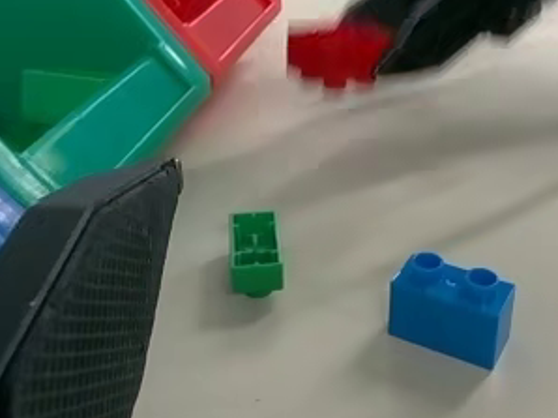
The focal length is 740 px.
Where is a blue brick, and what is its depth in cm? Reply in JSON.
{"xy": [450, 308], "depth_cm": 20.5}
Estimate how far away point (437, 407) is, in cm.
19.3
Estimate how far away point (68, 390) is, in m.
0.065
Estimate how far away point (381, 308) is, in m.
0.228
